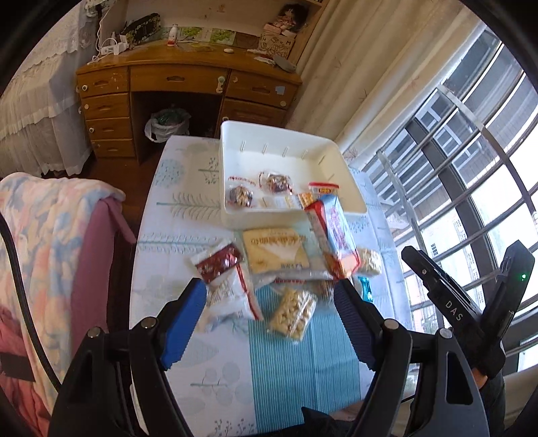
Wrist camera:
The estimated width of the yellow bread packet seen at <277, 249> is 10 centimetres.
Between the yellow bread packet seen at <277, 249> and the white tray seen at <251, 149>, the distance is 29 centimetres.
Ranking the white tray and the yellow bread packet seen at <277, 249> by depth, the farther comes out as the white tray.
